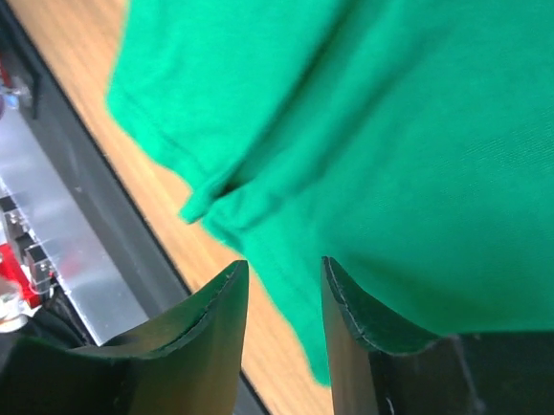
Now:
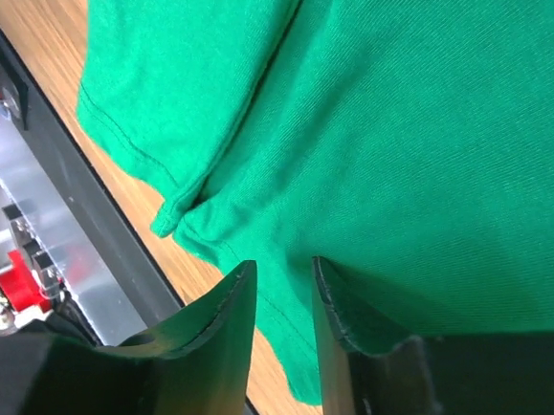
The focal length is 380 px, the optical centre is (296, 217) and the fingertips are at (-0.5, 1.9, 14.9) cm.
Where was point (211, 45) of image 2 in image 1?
[259, 36]
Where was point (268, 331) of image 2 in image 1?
[293, 317]
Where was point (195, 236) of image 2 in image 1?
[224, 223]
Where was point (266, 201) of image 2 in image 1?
[302, 187]
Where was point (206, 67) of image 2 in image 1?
[250, 57]
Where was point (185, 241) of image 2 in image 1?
[212, 228]
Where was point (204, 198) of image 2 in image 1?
[236, 185]
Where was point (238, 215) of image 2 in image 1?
[270, 202]
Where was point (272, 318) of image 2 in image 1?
[297, 304]
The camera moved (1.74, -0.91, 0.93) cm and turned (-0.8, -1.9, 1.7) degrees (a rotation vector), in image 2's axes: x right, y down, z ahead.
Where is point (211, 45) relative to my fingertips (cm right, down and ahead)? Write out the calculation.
Match in image 1: (259, 36)
Lens distortion: small
Corrected for the turn = (259, 36) rotated by (0.8, 1.9, -1.7) degrees = (266, 31)
Parallax in x = 266 − 211 = 55 px
Pixels from centre = 266 − 296 = -30 px
Depth = (focal length × move right − pixels from centre × move ahead) ÷ parallax = (380 × 1.74 − (-30) × 0.93) ÷ 55 = (661.2 − (-27.9)) ÷ 55 = 689.1 ÷ 55 = 12.5 cm
Right of the camera = (x − centre x) × depth ÷ focal length = (211 − 296) × 12.5 ÷ 380 = -2.8 cm
Down from the camera = (y − centre y) × depth ÷ focal length = (45 − 217) × 12.5 ÷ 380 = -5.7 cm
Offset = (right, down, depth) − fingertips = (-2.8, -5.7, 12.5) − (-0.5, 1.9, 14.9) = (-2.3, -7.6, -2.4) cm
Is that point where the fingertips would close? no
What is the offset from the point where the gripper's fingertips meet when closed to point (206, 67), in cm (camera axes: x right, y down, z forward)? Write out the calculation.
Match in image 1: (250, 57)
Lens distortion: small
Corrected for the turn = (250, 57) rotated by (0.8, 1.9, -1.7) degrees = (258, 53)
Parallax in x = 258 − 206 = 52 px
Pixels from centre = 258 − 296 = -38 px
Depth = (focal length × move right − pixels from centre × move ahead) ÷ parallax = (380 × 1.74 − (-38) × 0.93) ÷ 52 = (661.2 − (-35.34)) ÷ 52 = 696.54 ÷ 52 = 13.4 cm
Right of the camera = (x − centre x) × depth ÷ focal length = (206 − 296) × 13.4 ÷ 380 = -3.2 cm
Down from the camera = (y − centre y) × depth ÷ focal length = (67 − 217) × 13.4 ÷ 380 = -5.3 cm
Offset = (right, down, depth) − fingertips = (-3.2, -5.3, 13.4) − (-0.5, 1.9, 14.9) = (-2.7, -7.2, -1.5) cm
Is that point where the fingertips would close? no
